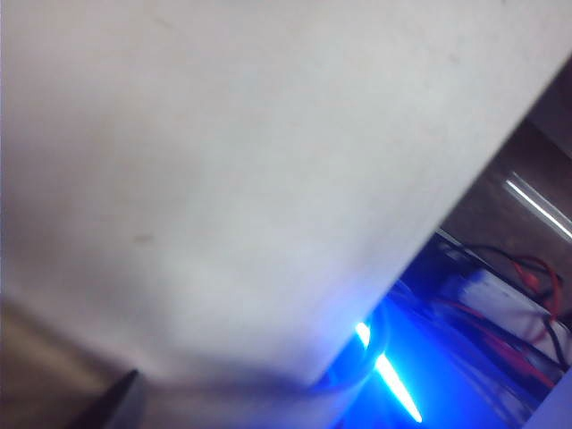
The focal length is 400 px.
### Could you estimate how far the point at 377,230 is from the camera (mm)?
115 millimetres

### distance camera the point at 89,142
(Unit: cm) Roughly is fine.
10 centimetres

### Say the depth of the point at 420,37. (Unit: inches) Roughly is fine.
4 inches

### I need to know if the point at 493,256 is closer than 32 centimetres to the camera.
No

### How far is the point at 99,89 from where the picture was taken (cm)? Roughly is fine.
10 centimetres

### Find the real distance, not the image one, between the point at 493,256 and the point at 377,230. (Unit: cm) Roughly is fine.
78 centimetres

